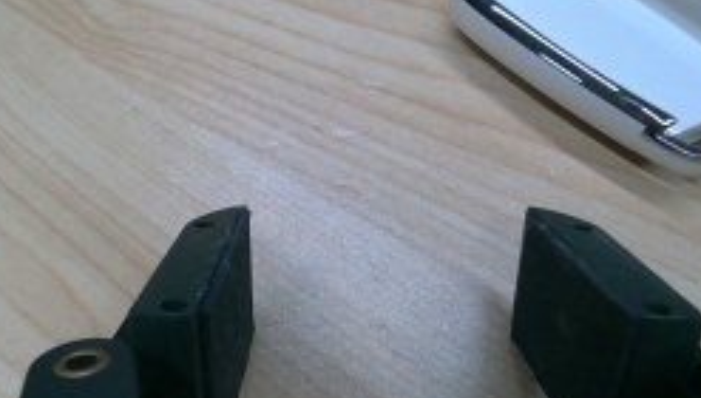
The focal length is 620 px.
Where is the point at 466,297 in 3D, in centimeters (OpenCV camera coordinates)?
(2.1, 1.8, 11.1)

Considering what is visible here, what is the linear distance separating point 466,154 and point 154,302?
0.079 metres

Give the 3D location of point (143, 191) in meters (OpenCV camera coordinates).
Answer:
(-0.041, -0.001, 0.123)

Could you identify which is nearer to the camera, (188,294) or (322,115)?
(188,294)

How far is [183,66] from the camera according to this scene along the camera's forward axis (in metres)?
0.141

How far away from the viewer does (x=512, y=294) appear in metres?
0.112

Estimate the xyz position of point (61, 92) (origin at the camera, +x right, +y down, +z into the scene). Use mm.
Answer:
(-64, -24, 137)

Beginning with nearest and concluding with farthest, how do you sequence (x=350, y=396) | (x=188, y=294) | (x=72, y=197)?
(x=188, y=294), (x=350, y=396), (x=72, y=197)

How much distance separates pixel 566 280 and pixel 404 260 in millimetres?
38

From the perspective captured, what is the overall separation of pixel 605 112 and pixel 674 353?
0.215 feet

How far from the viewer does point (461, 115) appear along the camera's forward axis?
135 millimetres

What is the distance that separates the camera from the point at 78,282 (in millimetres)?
111

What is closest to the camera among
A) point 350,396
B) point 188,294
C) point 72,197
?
point 188,294

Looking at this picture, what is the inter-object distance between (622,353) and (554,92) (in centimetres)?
7.3

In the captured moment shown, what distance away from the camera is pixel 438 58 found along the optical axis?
0.144m

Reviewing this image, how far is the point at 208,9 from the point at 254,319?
81 millimetres

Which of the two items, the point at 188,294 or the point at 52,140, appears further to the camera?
the point at 52,140

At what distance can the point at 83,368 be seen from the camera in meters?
0.064

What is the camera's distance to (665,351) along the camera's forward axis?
0.223 feet

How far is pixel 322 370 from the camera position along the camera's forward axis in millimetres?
103

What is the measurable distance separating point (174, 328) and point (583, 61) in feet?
0.323

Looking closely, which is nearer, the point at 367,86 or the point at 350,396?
the point at 350,396

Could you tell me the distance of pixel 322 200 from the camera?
0.122 m
